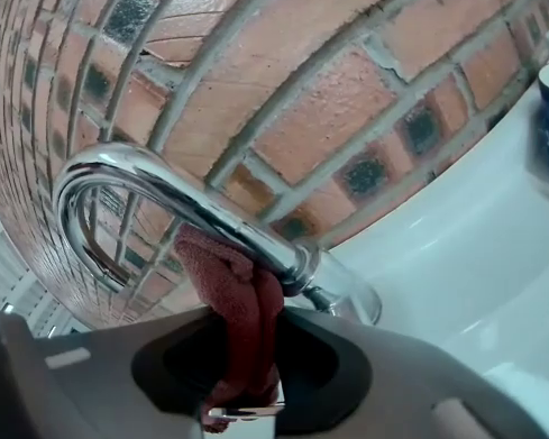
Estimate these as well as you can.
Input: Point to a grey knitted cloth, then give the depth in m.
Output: No grey knitted cloth in this image
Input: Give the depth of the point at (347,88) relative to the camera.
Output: Approx. 0.098 m
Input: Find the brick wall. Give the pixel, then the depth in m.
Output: (349,74), 0.092 m
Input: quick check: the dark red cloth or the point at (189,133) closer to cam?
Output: The dark red cloth
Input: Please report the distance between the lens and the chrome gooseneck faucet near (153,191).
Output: Approx. 0.063 m
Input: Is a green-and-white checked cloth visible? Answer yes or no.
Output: No
